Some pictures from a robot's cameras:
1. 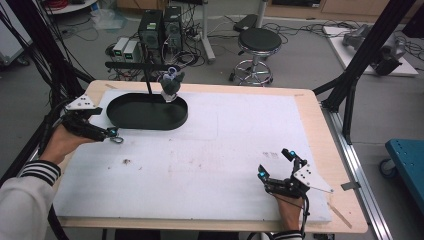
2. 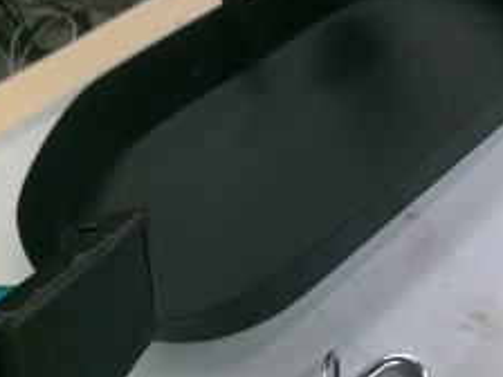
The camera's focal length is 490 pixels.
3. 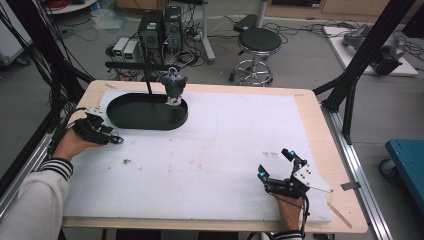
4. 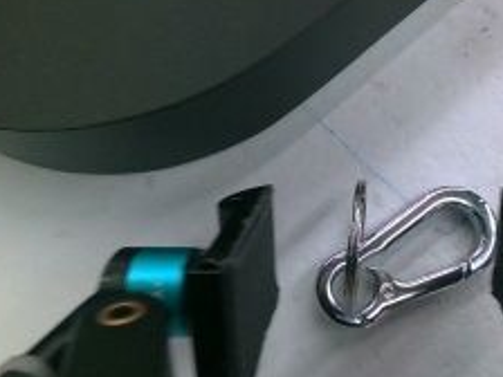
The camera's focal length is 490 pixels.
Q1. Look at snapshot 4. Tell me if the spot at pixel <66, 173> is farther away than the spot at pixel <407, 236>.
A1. Yes.

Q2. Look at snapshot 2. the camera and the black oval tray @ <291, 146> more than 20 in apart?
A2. No.

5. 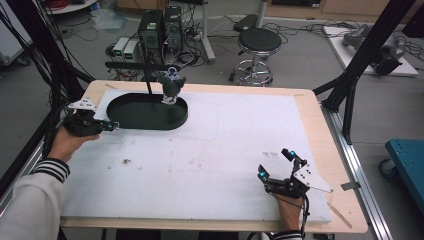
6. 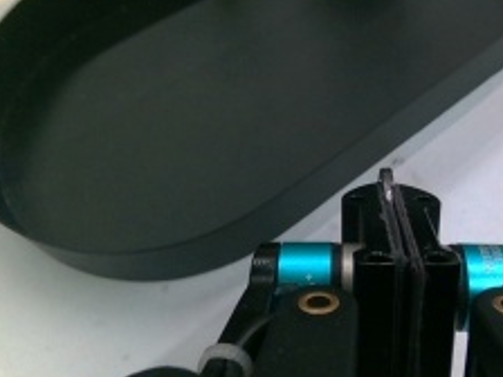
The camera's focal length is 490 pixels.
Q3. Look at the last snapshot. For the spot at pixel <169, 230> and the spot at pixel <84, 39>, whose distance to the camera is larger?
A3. The spot at pixel <84, 39>.

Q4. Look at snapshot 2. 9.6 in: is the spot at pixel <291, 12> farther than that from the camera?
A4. Yes.

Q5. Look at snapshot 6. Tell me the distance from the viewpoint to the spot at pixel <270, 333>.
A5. 2.6 in.

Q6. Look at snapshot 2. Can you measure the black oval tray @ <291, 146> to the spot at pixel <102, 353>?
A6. 7.5 in.

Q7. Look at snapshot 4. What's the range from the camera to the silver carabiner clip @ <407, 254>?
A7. 4.8 in.

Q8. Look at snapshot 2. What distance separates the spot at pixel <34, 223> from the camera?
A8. 9.6 in.

